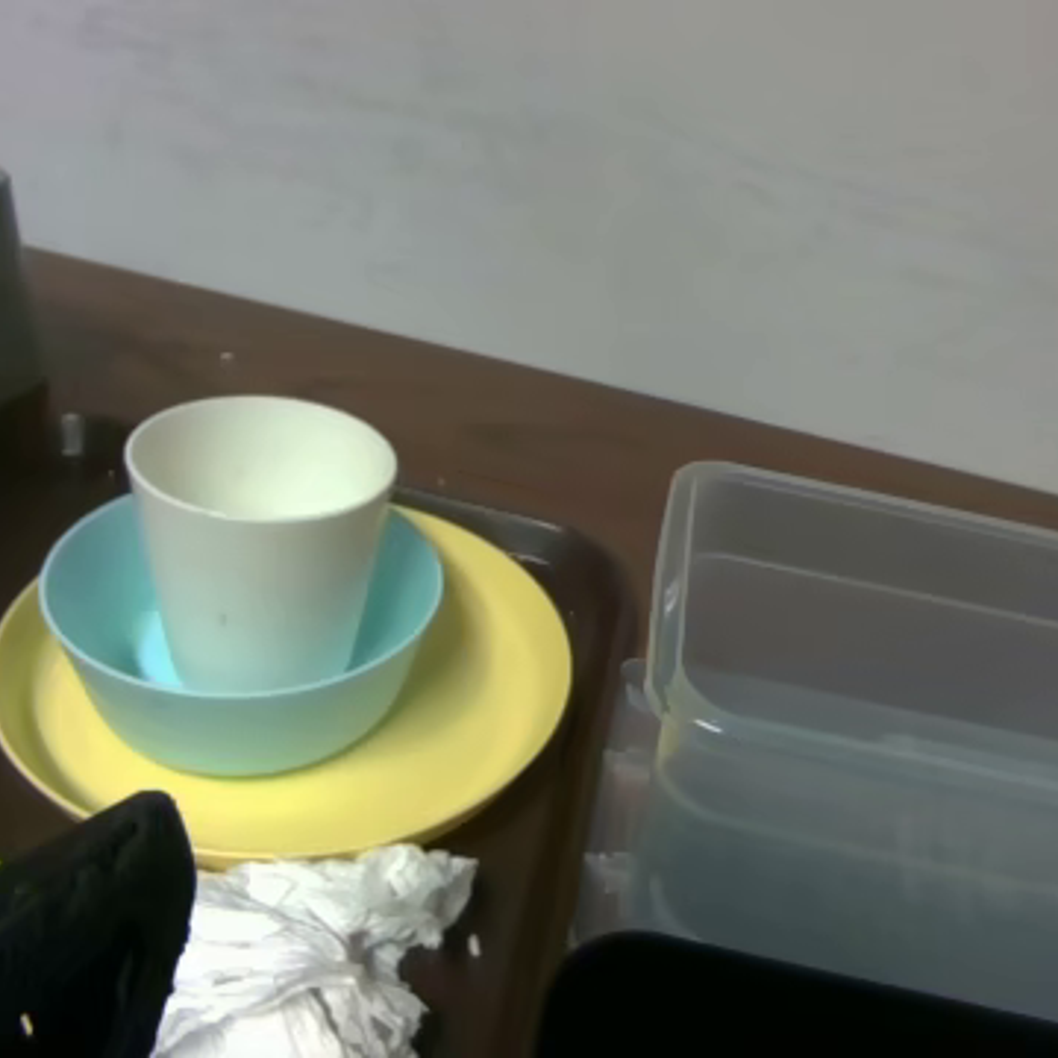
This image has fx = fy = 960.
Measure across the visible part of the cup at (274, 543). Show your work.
Physical size ≈ 6.4 cm
Opposite edges: (145, 543), (377, 543)
Apparent size = 377 − 145 = 232 px
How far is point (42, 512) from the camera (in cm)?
38.4
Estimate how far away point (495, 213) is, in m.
0.57
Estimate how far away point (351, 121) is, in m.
0.56
